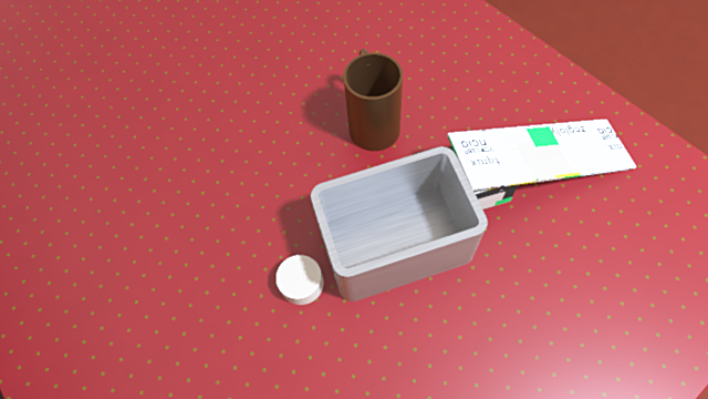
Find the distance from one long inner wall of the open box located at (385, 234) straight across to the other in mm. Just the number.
91

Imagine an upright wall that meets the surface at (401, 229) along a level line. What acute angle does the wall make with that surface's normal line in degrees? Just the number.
0

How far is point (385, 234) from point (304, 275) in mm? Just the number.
106

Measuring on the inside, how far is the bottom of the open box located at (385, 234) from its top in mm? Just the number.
80

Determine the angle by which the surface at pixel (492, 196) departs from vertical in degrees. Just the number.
0

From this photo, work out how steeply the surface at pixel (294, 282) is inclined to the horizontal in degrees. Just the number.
0

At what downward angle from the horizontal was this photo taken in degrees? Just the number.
63

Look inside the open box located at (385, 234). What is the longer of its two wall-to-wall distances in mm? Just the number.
145

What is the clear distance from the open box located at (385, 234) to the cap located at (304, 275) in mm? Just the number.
13

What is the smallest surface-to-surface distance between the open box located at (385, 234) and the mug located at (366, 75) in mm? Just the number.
69

